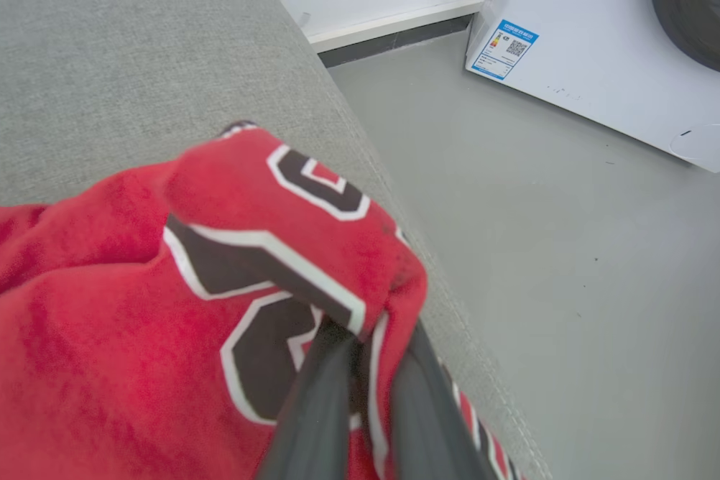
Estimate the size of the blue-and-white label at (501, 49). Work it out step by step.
True size ≈ 7.3 cm
Edges: (488, 40), (518, 60)
Size in the image = √((518 − 488)² + (60 − 40)²) = 36 px
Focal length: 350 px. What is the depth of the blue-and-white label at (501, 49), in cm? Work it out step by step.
Distance = focal length × true size ÷ size in the image = 350 × 7.3 ÷ 36 = 71.0 cm
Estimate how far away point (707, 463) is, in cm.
57.8
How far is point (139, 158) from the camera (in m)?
0.159
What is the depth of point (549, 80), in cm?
71.7
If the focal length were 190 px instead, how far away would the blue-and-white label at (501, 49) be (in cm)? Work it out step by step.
Distance = focal length × true size ÷ size in the image = 190 × 7.3 ÷ 36 = 38.5 cm
